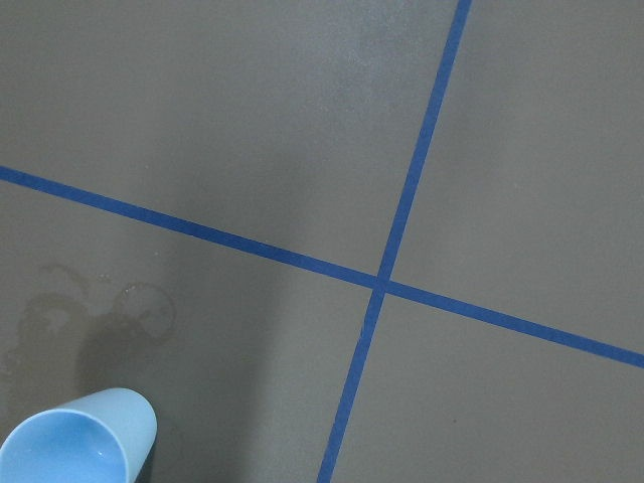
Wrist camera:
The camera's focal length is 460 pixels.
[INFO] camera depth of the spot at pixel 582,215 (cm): 35.8
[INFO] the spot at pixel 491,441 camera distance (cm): 35.3
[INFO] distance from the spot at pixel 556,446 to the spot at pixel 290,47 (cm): 36.7
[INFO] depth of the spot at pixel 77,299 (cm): 34.7
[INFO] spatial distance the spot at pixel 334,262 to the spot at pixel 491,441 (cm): 18.2
